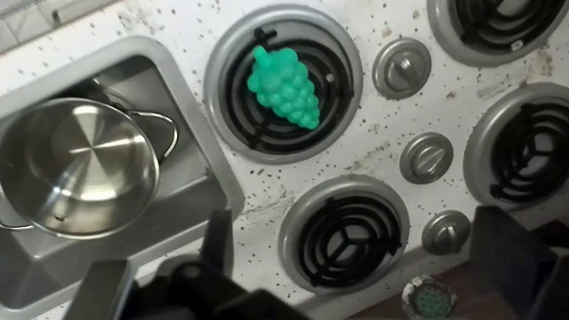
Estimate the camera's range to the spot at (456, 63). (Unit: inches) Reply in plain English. It's roughly 15.4 inches from the lens.
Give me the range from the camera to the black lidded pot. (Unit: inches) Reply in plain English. I don't see any black lidded pot in this image.
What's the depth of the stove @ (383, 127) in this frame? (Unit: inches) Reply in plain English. Its depth is about 15.6 inches.
